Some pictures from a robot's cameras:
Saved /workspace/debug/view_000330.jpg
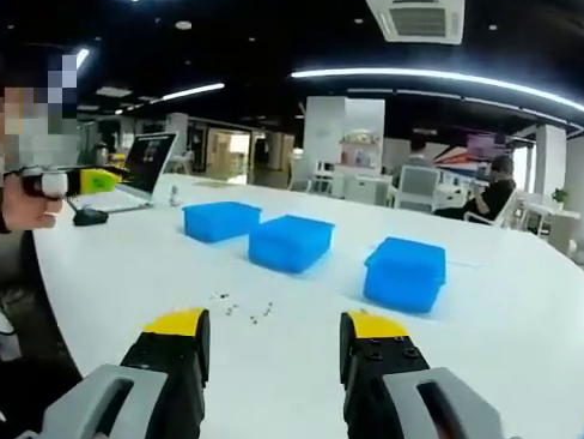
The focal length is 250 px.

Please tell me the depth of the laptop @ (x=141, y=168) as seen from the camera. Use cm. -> I'd estimate 77.8 centimeters.
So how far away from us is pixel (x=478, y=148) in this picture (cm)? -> It's 244.4 centimeters away.
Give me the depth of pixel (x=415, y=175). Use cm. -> That's 243.7 centimeters.
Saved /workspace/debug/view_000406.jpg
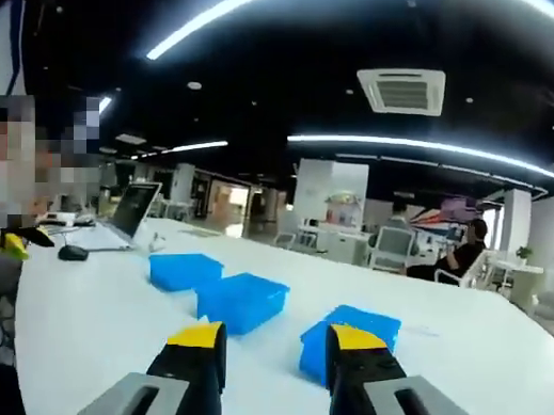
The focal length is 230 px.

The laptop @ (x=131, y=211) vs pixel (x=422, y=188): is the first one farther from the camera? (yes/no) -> no
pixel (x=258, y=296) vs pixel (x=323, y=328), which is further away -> Pixel (x=258, y=296) lies farther out.
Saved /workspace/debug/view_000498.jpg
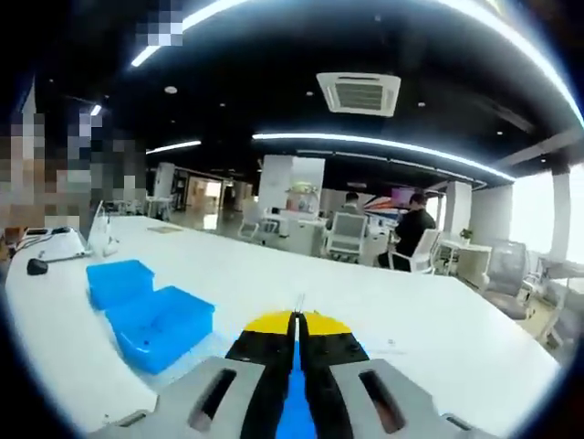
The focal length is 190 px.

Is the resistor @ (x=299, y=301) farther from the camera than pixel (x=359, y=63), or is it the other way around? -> Pixel (x=359, y=63), it's more distant.
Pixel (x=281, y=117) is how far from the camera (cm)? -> Somewhere near 289.2 centimeters.
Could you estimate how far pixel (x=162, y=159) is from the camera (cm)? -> Around 385.2 centimeters.
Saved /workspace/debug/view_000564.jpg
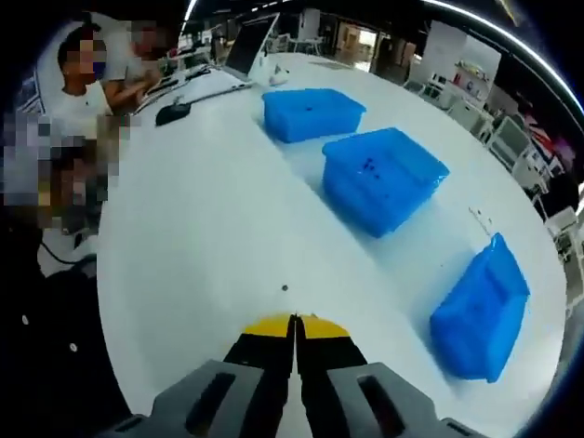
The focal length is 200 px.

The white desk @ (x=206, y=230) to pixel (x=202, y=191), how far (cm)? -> It's about 6.4 centimeters.
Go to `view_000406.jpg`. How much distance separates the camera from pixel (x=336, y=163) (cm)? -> Roughly 413.9 centimeters from the viewpoint.
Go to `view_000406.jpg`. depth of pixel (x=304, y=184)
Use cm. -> 427.7 centimeters.
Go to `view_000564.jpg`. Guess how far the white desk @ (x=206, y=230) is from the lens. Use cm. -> Its depth is about 20.7 centimeters.
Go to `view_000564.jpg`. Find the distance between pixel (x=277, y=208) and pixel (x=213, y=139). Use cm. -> 19.9 centimeters or so.
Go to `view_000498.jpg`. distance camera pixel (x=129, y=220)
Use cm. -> Maybe 101.1 centimeters.
